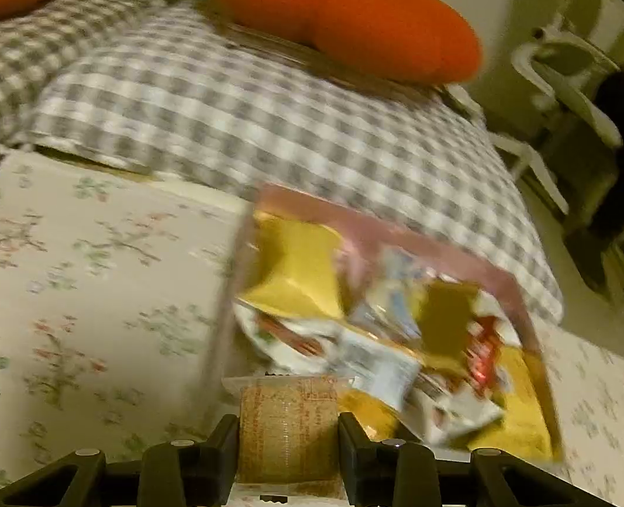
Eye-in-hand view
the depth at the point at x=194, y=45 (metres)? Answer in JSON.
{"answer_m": 0.404}

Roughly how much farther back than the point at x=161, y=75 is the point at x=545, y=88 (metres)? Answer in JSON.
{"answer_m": 1.012}

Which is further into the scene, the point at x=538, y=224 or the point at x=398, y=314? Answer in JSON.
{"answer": "point at x=538, y=224"}

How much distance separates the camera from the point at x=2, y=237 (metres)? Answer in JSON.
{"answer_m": 0.248}

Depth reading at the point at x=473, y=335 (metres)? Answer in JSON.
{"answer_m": 0.280}

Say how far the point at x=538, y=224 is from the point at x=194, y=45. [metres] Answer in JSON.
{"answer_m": 1.450}

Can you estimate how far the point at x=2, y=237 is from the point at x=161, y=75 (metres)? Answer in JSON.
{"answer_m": 0.188}

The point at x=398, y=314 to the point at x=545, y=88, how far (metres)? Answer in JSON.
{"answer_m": 1.508}

